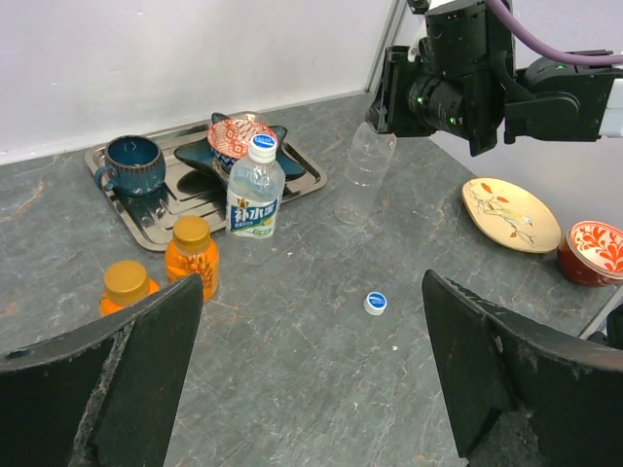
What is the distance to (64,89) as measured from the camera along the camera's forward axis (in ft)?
1.92

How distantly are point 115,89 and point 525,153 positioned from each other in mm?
794

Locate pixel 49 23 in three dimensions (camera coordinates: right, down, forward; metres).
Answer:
(-0.370, -0.291, 0.520)

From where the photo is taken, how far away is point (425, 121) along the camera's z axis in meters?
0.41

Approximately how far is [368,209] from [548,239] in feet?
1.20

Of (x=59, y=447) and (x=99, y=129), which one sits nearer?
(x=59, y=447)

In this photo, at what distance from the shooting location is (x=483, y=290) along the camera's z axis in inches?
24.30

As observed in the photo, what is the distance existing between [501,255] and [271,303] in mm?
431

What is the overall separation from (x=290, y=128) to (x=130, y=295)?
53.7 cm

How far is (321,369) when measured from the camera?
0.47 metres

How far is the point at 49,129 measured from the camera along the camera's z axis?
60.8 centimetres

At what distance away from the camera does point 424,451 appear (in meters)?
0.43

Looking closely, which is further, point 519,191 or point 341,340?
point 519,191

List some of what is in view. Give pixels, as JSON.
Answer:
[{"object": "clear bottle", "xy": [365, 173]}]

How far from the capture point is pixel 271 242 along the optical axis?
583 millimetres

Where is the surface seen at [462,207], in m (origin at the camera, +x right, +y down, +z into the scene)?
(0.287, -0.054, 0.751)

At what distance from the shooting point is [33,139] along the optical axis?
603 mm

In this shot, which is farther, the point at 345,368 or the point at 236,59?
the point at 236,59
